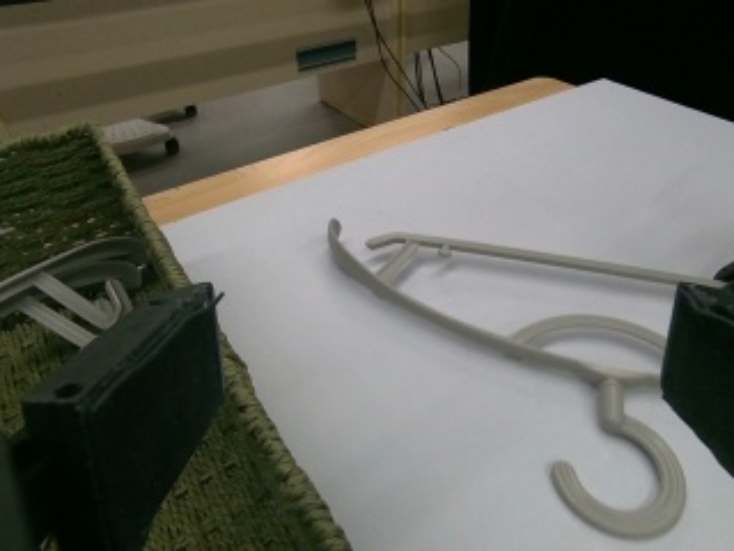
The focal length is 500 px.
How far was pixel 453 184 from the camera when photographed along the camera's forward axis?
1.538 ft

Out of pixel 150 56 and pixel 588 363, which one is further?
pixel 150 56

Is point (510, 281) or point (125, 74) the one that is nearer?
point (510, 281)

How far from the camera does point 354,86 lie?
6.430 feet

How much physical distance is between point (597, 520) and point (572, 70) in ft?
4.51

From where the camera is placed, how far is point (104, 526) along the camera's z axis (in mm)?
63

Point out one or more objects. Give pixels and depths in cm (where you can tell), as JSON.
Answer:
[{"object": "basket", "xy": [19, 182], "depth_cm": 30.4}, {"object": "hanger", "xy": [549, 258]}]

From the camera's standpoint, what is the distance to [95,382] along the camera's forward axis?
0.06 meters

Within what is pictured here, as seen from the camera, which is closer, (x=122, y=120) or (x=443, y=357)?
(x=443, y=357)

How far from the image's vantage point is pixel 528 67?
148.4 centimetres

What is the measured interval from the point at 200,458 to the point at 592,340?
0.24m

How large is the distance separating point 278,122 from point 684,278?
189.4 cm

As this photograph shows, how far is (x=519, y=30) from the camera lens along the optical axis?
141.5 cm

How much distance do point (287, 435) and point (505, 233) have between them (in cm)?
24.1

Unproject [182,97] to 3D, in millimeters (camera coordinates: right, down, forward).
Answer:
(-510, -493, 1399)

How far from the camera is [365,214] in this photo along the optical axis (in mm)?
435

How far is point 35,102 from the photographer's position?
47.78 inches

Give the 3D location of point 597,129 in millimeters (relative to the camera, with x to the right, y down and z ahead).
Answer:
(262, -165, 551)
